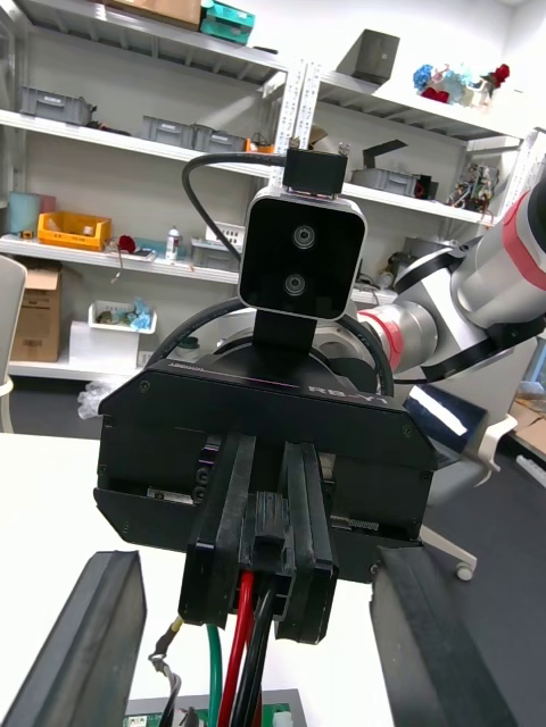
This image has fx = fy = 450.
Question: Report the depth value at the spot at [454, 85]. No need to be exact.
Answer: 2.5 m

Question: Would the spot at [49, 442] be farther from the viewpoint than the spot at [142, 334]? Write 1 for yes and 0 for no.
Answer: 0

Question: the depth at the spot at [151, 18]? No need to be exact.
Answer: 2.0 m

Question: the depth at the spot at [173, 143]? No need to be exact.
Answer: 2.2 m

Question: closer to camera: the spot at [96, 136] or the spot at [372, 145]?
Answer: the spot at [96, 136]

Question: Find the distance between the spot at [173, 143] and the spot at [151, 18]. No need to be exact.
Answer: 0.5 m

Question: dist the spot at [96, 136] to the spot at [142, 334]? No need to be exact.
Answer: 1.1 m

